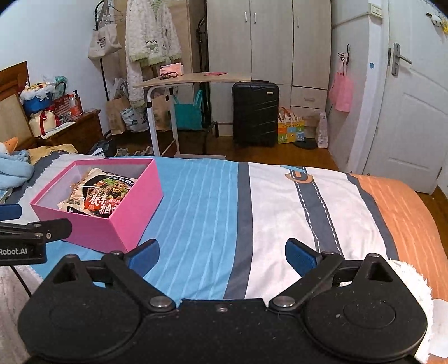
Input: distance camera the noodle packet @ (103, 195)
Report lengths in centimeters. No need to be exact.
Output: It's 37 centimeters away.
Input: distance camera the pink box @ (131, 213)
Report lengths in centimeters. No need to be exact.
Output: It's 38 centimeters away.
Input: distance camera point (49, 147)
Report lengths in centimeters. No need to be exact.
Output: It's 85 centimeters away.
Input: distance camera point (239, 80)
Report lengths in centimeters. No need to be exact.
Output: It's 84 centimeters away.
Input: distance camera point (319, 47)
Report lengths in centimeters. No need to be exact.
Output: It's 126 centimeters away.
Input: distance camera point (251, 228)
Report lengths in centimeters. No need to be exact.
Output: It's 43 centimeters away.
